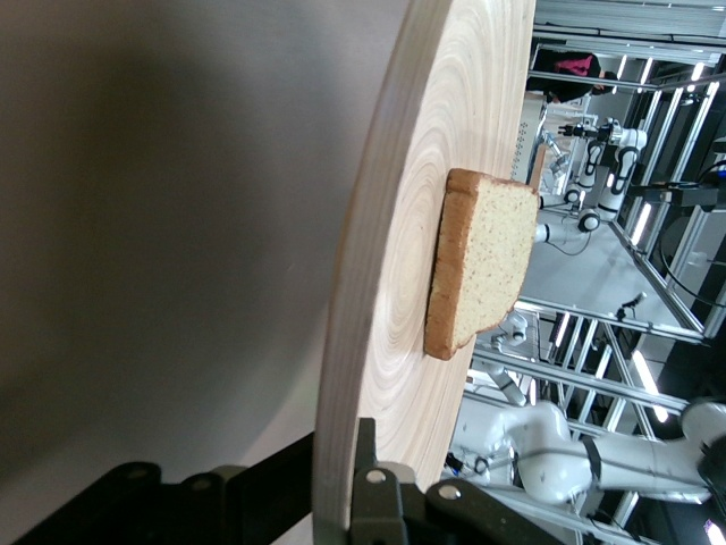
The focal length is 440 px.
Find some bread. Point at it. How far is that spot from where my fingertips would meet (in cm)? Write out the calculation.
Where the fingertips would meet: at (338, 443), depth ≈ 16.4 cm
Bread: at (488, 229), depth ≈ 24.6 cm
Forward = object depth - fingertip depth = 24.6 - 16.4 = 8.2 cm
Right of the fingertips ≈ 7.9 cm
Down from the fingertips ≈ -8.9 cm
Total distance = sqrt(forward^2 + right^2 + down^2) = sqrt(8.2^2 + 7.9^2 + (-8.9)^2) = 14.5 cm
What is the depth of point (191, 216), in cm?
20.7
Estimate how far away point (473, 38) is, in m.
0.189
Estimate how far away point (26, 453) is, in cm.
15.1
